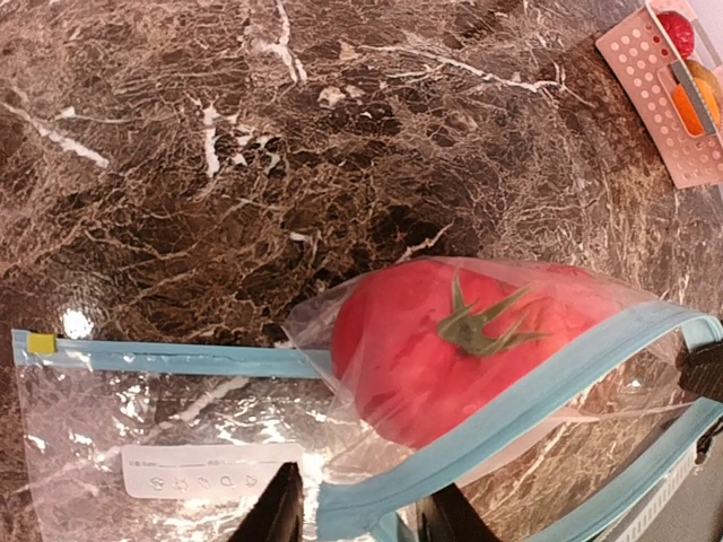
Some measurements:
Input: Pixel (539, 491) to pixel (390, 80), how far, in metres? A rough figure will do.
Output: 0.29 m
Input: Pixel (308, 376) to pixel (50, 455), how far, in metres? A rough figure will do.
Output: 0.14 m
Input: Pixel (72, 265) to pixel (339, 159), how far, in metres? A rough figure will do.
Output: 0.14 m
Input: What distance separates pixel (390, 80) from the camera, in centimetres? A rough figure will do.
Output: 21 cm
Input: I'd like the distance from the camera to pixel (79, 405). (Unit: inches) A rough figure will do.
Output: 6 in
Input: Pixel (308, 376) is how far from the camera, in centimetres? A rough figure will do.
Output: 18 cm
